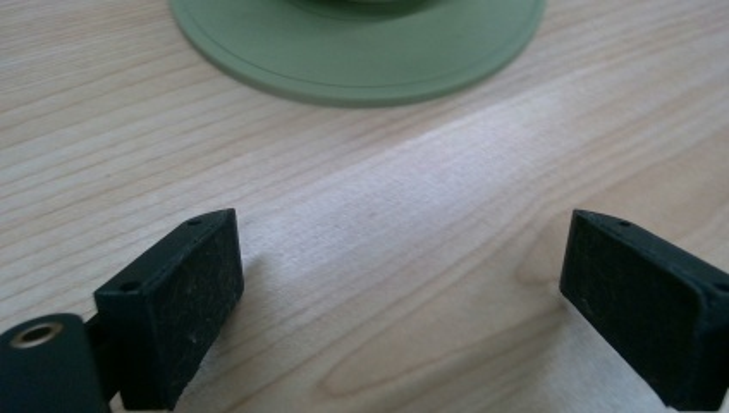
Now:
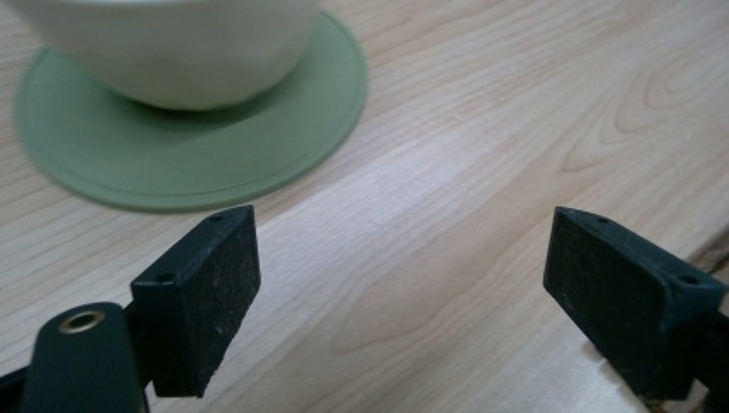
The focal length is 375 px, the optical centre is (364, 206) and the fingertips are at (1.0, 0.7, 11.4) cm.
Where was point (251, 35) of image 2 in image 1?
out of view
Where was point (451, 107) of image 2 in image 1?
[647, 30]
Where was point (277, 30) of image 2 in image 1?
out of view
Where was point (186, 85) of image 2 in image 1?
out of view
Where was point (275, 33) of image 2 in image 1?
out of view
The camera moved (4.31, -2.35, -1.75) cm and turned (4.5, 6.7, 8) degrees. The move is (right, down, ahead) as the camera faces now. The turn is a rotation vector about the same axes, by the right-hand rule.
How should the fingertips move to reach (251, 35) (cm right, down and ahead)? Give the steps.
In image 1: out of view, so can't triangulate
Estimated depth ≈ 12.1 cm
Right of the camera = (x - centre x) * depth / focal length = (251 - 364) * 12.1 / 375 = -3.6 cm
Down from the camera = (y - centre y) * depth / focal length = (35 - 206) * 12.1 / 375 = -5.5 cm
From the fingertips = (right, down, depth) - fingertips = (-3.6, -5.5, 12.1) - (1.0, 0.7, 11.4) = (-4.6, -6.2, 0.7) cm
Between the fingers? no
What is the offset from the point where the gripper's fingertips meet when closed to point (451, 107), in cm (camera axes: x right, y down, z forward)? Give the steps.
In image 1: (647, 30)
Lens distortion: small
Without the rotation = (647, 30) rotated by (-4.5, -6.7, -8) degrees = (554, 45)
Disparity in x = 554 - 451 = 103 px
Pixels from centre = 554 - 364 = 190 px
Depth = (focal length * move right - pixels from centre * move ahead) / disparity = (375 * 4.31 - 190 * (-1.75)) / 103 = (1616.25 - (-332.5)) / 103 = 1948.75 / 103 = 18.9 cm
Right of the camera = (x - centre x) * depth / focal length = (451 - 364) * 18.9 / 375 = 4.4 cm
Down from the camera = (y - centre y) * depth / focal length = (107 - 206) * 18.9 / 375 = -5.0 cm
From the fingertips = (right, down, depth) - fingertips = (4.4, -5.0, 18.9) - (1.0, 0.7, 11.4) = (3.4, -5.7, 7.5) cm
Between the fingers? no
